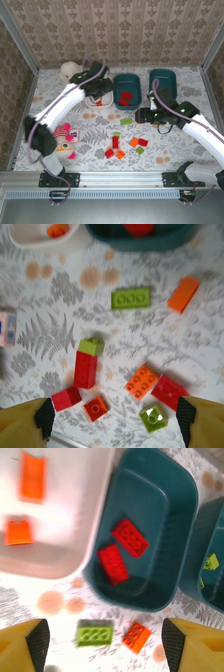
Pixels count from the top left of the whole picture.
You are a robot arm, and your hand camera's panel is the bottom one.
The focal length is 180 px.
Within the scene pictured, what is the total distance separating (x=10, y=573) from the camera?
19.6cm

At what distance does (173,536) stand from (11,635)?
1.049ft

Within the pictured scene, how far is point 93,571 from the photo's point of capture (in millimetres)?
305

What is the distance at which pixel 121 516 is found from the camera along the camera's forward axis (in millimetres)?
327

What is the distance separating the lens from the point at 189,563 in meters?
0.368

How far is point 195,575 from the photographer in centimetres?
34.5

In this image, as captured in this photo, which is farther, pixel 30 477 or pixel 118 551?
pixel 118 551

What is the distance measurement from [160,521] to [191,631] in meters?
0.316

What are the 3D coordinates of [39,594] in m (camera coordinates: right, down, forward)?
(-0.110, 0.052, 0.270)

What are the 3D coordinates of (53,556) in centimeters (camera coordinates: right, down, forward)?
(-9.0, -0.6, 27.4)

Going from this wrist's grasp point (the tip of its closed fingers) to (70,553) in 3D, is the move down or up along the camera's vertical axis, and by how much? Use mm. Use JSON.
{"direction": "up", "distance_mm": 44}

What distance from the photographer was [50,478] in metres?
0.268

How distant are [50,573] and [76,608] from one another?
0.276ft

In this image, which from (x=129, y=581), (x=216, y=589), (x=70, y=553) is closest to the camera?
(x=70, y=553)

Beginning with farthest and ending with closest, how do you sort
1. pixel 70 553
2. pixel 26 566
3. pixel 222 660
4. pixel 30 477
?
1. pixel 70 553
2. pixel 26 566
3. pixel 30 477
4. pixel 222 660

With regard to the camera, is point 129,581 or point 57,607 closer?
point 57,607

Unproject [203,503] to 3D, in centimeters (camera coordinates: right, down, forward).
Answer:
(20.9, -13.0, 42.6)

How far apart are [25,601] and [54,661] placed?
11.1 cm

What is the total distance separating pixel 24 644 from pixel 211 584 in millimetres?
469

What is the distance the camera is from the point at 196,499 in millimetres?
321

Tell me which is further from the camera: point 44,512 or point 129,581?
point 129,581

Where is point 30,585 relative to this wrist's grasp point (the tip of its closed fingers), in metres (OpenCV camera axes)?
(-0.118, 0.003, 0.170)

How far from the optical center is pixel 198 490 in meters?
0.419

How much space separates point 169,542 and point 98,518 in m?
0.166

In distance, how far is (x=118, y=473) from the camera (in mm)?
251

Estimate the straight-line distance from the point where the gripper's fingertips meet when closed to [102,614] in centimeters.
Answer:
23.5

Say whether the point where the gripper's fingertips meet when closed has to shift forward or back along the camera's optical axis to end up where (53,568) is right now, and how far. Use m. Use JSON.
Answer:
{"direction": "forward", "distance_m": 0.178}
